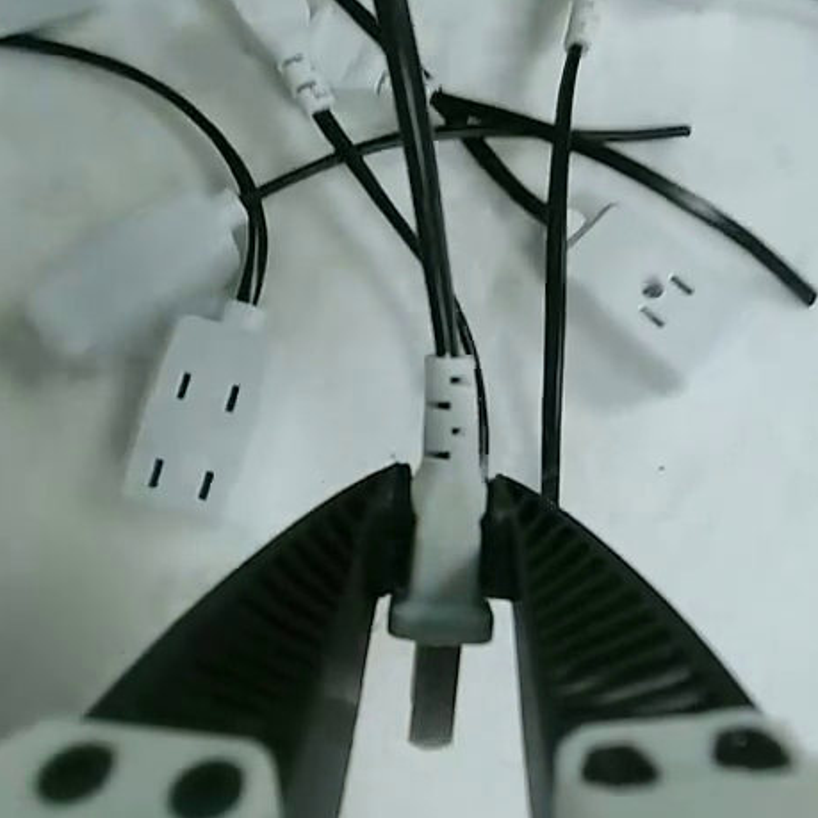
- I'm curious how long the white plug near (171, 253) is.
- ~55 mm
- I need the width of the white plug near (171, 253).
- ~24 mm
